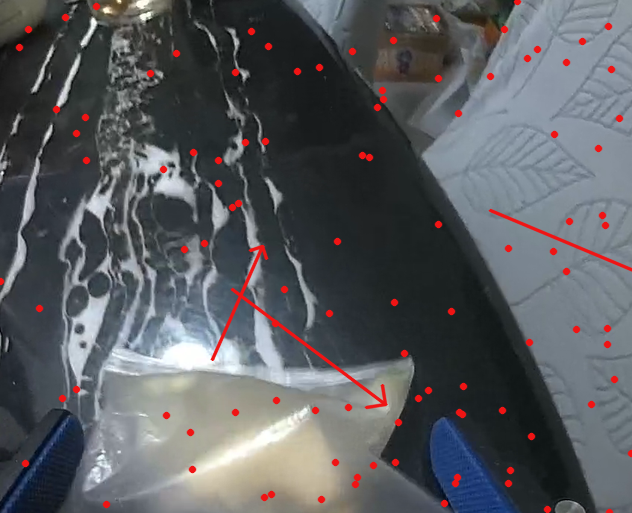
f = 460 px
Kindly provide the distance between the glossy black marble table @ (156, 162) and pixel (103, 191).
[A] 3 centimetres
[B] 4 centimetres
A
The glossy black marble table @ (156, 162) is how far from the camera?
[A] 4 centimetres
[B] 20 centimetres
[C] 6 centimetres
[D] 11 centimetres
B
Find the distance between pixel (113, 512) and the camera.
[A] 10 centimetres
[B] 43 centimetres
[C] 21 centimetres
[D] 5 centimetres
A
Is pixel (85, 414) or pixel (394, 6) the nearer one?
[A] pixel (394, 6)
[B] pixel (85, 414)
B
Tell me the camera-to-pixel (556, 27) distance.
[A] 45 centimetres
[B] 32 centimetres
B
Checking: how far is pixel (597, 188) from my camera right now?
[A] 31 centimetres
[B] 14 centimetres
A
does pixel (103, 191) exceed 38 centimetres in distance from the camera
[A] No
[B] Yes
A
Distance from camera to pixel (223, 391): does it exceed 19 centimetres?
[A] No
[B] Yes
A
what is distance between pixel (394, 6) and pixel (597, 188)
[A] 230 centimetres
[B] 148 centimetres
B
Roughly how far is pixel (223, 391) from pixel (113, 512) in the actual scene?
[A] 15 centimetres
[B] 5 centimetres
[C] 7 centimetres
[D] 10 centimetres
B
